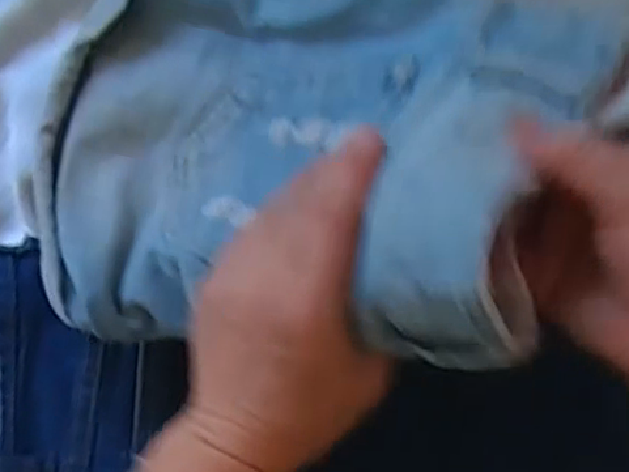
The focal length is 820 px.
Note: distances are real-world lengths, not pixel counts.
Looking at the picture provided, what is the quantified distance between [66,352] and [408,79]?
0.791ft

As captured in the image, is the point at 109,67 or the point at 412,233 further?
the point at 109,67

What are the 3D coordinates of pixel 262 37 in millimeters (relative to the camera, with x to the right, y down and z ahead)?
(-27, -101, 424)

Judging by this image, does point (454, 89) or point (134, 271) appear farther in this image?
point (134, 271)

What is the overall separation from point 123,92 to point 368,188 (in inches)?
7.16

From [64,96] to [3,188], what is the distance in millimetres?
117

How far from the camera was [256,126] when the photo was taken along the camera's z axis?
16.29 inches

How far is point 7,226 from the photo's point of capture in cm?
50.4

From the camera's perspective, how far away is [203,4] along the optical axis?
1.408 feet

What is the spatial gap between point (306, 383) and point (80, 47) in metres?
0.230

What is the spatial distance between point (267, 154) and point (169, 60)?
8.1cm

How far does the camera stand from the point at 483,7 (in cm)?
35.8

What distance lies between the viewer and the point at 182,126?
1.400ft

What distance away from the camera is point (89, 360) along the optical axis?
45.3cm

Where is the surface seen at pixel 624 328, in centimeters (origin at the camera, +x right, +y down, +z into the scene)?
(11.3, 3.4, 30.2)

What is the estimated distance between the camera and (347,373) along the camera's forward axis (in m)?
0.314

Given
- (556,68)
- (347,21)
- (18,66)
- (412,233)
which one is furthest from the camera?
(18,66)

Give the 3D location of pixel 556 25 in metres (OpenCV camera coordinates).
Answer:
(0.096, -0.083, 0.336)

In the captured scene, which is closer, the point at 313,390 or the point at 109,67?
the point at 313,390

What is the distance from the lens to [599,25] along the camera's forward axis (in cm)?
32.7

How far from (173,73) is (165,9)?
0.108 feet

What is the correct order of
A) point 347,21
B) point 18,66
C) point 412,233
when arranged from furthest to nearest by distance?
1. point 18,66
2. point 347,21
3. point 412,233

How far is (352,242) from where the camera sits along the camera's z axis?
0.302 m
